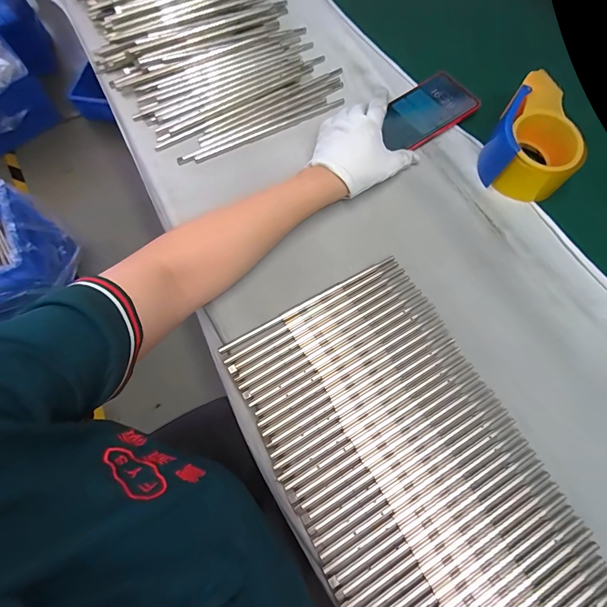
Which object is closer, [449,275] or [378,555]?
[378,555]

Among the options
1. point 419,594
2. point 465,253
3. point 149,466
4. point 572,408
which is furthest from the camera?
point 465,253

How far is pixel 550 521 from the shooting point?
0.301 m

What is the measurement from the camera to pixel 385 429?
33.0 cm

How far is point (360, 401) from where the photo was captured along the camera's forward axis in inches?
13.37

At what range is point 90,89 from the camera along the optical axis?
1.311m

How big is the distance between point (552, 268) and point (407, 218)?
0.165m

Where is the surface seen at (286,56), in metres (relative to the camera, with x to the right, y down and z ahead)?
(-0.024, -0.349, 0.495)

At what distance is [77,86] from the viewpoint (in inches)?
51.71

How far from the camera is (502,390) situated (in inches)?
13.80

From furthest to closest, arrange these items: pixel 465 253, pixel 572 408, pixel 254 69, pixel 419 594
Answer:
pixel 254 69 > pixel 465 253 > pixel 572 408 > pixel 419 594

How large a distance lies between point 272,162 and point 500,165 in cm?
27.2

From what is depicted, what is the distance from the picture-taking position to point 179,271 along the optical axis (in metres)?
0.335

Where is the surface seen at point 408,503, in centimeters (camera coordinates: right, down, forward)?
(9.2, 17.6, 30.8)

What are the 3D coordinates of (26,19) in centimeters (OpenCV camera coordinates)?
(-102.9, -105.4, 130.0)

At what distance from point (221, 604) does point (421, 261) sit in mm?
352

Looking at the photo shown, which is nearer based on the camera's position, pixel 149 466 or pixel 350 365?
pixel 149 466

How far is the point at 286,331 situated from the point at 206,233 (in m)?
0.127

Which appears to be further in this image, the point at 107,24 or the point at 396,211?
the point at 107,24

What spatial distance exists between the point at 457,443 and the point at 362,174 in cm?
29.4

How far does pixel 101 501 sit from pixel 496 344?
37.0 centimetres

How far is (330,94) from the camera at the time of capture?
18.87 inches

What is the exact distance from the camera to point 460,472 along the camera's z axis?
0.316 meters
